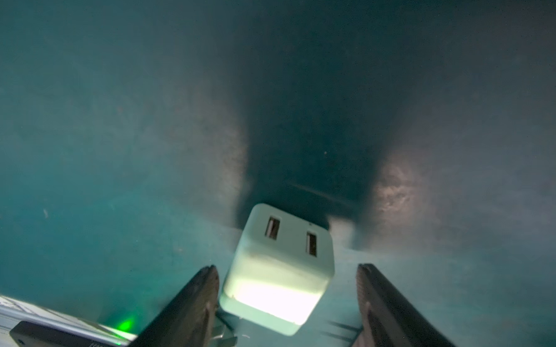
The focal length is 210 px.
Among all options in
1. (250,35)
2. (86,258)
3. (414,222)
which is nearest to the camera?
(250,35)

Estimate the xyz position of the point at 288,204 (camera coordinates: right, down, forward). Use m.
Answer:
(0.005, 0.013, 0.099)

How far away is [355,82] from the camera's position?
7.2cm

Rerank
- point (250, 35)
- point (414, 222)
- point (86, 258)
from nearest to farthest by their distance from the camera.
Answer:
point (250, 35)
point (414, 222)
point (86, 258)

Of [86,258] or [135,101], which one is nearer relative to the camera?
[135,101]

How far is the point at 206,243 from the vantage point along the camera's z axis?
12.0 cm

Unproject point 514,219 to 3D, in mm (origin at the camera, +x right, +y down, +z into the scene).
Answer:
(96, 18, 84)

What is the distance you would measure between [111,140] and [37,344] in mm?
239

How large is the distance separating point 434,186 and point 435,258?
38mm

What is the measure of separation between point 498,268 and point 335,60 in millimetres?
115

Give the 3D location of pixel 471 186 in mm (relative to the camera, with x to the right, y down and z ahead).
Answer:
(76, 5, 82)

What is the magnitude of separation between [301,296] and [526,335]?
0.430 feet

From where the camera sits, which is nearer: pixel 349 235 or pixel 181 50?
pixel 181 50

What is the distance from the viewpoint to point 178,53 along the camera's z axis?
0.078 meters

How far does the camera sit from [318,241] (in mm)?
89

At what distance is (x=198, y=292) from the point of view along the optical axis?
8.3cm

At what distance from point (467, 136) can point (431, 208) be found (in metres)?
0.030

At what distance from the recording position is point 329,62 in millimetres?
71

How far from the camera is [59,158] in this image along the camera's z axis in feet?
0.364

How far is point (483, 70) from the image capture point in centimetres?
6.5

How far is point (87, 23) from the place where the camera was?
0.079m

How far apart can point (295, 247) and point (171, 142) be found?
0.069 m

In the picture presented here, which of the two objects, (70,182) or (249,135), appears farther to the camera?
(70,182)
